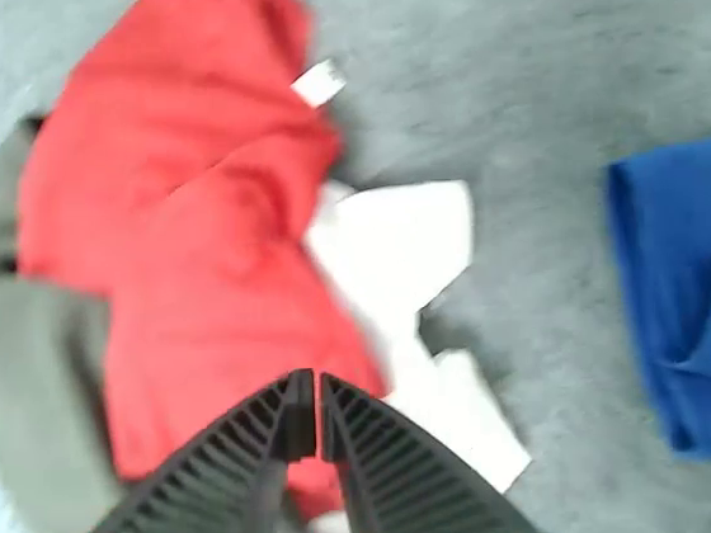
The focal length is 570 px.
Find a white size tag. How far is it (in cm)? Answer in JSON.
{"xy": [321, 80], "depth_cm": 25.5}
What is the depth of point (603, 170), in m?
0.245
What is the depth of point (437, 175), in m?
0.257
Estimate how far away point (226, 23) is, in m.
0.248
